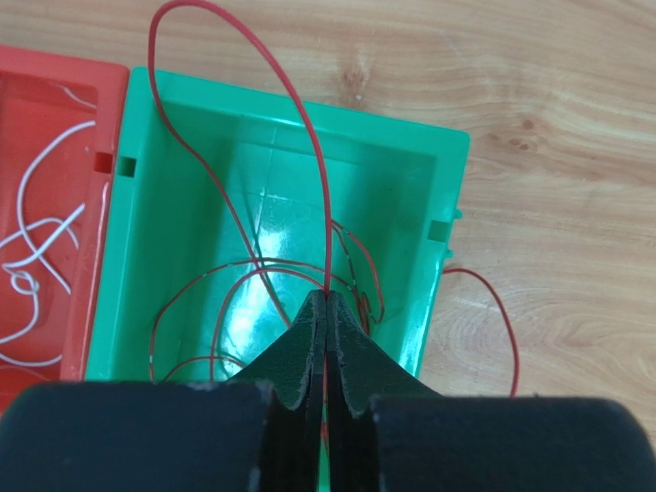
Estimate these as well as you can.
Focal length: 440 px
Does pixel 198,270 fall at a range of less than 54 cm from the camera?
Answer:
yes
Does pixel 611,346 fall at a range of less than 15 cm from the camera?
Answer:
no
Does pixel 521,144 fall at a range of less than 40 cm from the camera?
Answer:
yes
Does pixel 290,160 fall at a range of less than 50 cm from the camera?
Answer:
yes
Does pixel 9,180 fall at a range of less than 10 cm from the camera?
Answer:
no
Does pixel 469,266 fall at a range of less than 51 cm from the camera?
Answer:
yes
